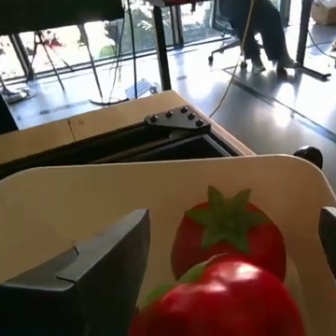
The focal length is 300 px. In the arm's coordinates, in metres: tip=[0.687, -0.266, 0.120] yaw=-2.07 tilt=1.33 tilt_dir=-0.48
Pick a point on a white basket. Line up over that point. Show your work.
White basket: at (77, 210)
Going straight down, the gripper lands at: (240, 264)
Offset right in the image ≈ -0.101 m
Offset up in the image ≈ 0.067 m
Image right, in the arm's axes = (cos(yaw), sin(yaw)) = (cos(-2.07), sin(-2.07)) = (-0.479, -0.878)
Image up, in the arm's axes = (-sin(yaw), cos(yaw)) = (0.878, -0.479)
Move = offset right × image right + offset up × image up = -0.101 × (-0.479, -0.878) + 0.067 × (0.878, -0.479) = (0.107, 0.057) m
Target = tip + move = (0.687, -0.266) + (0.107, 0.057) = (0.794, -0.209) m
Distance to move = √(0.107² + 0.057²) = 0.121 m
Lined up already (within 0.02 m)? 0.121 ≥ 0.02, so no
